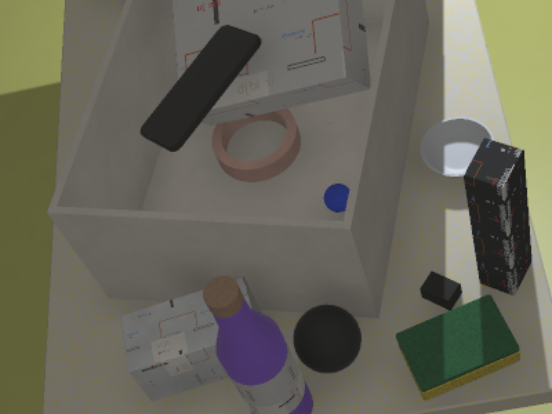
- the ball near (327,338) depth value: 103.2 centimeters
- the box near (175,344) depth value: 105.7 centimeters
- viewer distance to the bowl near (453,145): 119.4 centimeters
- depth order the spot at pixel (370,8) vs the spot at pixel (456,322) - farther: The spot at pixel (370,8)
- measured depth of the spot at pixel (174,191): 124.9 centimeters
